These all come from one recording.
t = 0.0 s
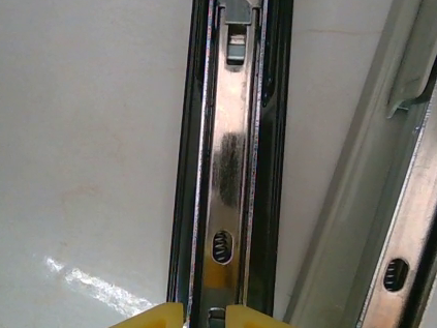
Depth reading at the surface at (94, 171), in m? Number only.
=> 0.144
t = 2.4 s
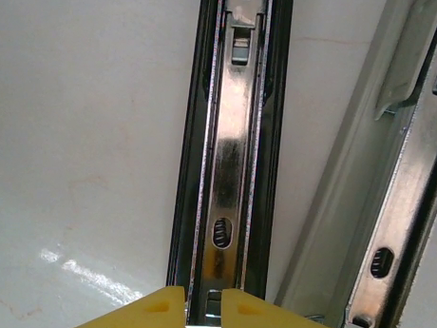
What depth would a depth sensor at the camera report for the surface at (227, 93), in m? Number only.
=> 0.111
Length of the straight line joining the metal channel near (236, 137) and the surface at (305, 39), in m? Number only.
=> 0.051
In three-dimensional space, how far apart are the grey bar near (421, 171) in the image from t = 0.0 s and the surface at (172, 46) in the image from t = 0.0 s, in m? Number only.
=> 0.087
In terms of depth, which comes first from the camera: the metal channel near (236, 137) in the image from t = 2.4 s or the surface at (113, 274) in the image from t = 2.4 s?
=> metal channel near (236, 137) in the image from t = 2.4 s
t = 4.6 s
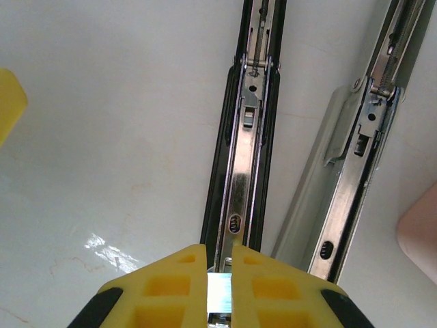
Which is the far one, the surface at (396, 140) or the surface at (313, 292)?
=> surface at (396, 140)
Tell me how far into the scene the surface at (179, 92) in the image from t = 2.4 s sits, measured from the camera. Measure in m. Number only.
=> 0.140
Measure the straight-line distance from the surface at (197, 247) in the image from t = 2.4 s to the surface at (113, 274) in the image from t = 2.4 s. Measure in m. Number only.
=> 0.048
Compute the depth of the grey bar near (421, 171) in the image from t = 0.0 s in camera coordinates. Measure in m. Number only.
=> 0.106
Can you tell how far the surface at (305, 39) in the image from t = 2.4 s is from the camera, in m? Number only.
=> 0.136
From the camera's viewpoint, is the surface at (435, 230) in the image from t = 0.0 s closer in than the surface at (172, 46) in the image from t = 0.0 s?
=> yep
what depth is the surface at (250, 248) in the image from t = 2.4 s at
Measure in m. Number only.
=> 0.118
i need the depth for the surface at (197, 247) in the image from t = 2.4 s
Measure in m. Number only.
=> 0.112
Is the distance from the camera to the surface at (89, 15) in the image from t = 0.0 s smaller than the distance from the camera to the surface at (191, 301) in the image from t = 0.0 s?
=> nope
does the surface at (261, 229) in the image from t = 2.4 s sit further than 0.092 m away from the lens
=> yep
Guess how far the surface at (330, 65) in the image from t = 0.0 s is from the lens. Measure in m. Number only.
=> 0.135
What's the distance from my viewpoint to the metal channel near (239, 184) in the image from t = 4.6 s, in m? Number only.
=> 0.136
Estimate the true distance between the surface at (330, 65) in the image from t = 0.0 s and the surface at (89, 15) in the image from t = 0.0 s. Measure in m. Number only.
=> 0.085
